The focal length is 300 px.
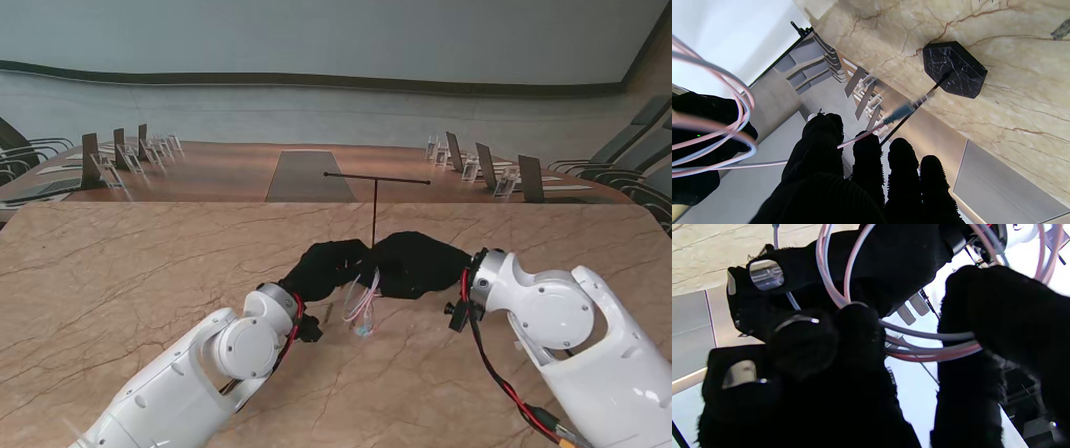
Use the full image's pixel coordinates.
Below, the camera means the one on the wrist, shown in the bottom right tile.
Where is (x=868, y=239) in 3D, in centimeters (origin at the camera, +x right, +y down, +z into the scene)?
(-0.1, -5.6, 16.9)

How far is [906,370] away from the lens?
1.017 metres

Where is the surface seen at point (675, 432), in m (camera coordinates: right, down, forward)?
(-0.133, 0.065, 0.214)

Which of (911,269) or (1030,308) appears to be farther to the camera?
(911,269)

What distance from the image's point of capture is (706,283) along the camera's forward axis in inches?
19.28

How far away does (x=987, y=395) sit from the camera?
111 millimetres

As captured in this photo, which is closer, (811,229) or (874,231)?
(874,231)

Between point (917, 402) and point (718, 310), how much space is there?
65.6 cm

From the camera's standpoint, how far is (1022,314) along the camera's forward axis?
69 millimetres

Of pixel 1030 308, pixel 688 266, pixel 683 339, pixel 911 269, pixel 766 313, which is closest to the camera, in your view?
pixel 1030 308

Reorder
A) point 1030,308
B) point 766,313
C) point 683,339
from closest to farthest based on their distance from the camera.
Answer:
point 1030,308, point 766,313, point 683,339

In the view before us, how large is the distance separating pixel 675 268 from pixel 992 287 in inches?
17.58

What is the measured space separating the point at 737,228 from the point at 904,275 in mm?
319

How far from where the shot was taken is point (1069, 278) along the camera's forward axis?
3942 millimetres

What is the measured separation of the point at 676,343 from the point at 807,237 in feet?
0.942

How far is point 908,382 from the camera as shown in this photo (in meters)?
0.999

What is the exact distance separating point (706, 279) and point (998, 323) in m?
0.511

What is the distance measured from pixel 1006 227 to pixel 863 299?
0.105m

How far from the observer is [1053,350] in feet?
0.202

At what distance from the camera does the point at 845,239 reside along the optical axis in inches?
6.56

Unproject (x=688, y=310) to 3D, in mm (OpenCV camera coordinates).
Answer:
(-320, -46, 534)

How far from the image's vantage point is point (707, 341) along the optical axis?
0.544 m
